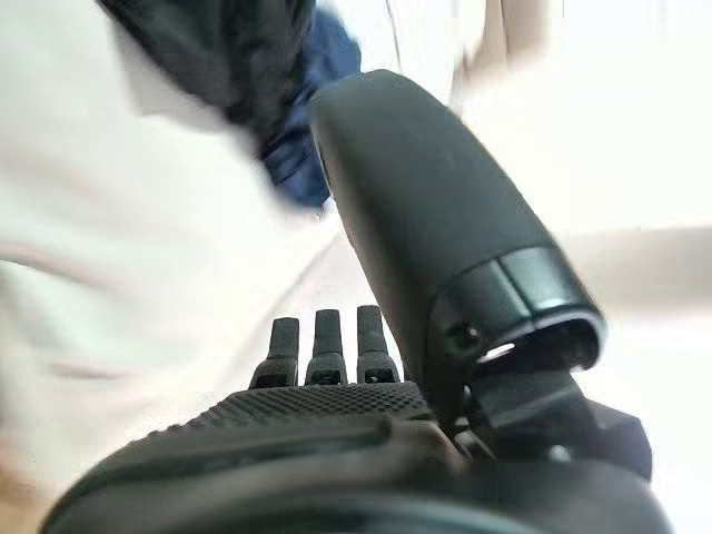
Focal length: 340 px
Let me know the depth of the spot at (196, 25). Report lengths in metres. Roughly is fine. 0.37 m
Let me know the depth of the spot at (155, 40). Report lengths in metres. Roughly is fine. 0.35 m
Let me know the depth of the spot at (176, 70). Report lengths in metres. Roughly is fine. 0.37 m
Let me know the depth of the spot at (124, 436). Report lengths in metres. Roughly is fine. 0.53 m
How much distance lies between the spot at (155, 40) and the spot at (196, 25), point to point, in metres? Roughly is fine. 0.05 m
